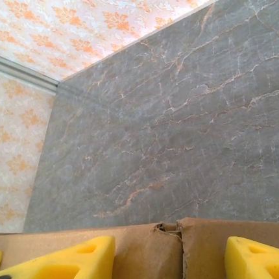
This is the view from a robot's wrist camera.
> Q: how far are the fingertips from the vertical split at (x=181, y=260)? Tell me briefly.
My estimate: 1.0 cm.
